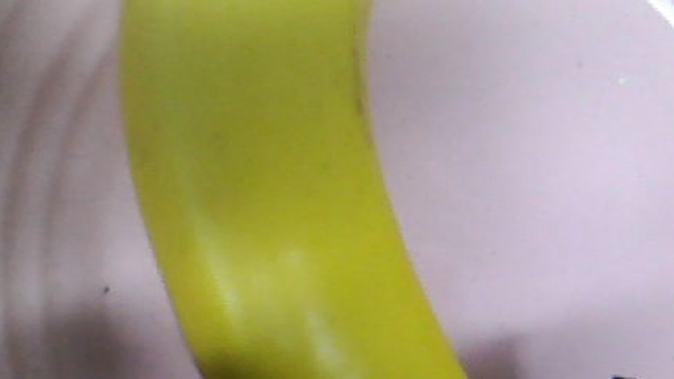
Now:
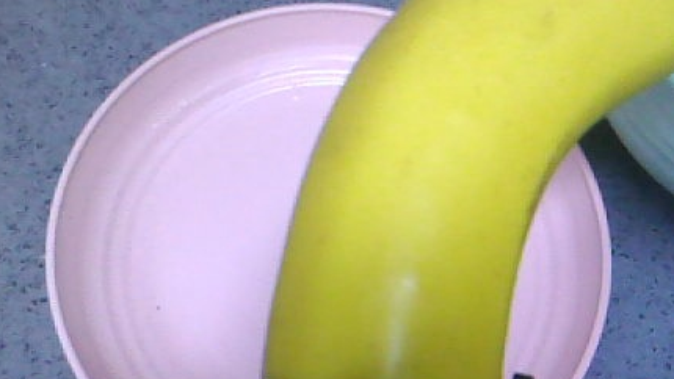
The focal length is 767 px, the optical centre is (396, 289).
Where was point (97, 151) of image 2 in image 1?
out of view
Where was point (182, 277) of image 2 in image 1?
hidden
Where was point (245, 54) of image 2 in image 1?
out of view
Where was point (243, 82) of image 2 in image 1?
out of view
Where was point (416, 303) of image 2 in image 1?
moved
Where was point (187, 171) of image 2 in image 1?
out of view
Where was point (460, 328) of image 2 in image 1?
moved
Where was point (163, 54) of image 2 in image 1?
out of view
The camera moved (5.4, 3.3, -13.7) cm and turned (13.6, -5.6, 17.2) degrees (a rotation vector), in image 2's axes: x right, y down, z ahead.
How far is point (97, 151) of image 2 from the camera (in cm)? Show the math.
In image 1: out of view, so can't triangulate
Estimated depth ≈ 27.9 cm
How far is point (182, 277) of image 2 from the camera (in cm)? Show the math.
In image 1: hidden, so can't triangulate
Estimated depth ≈ 28.5 cm
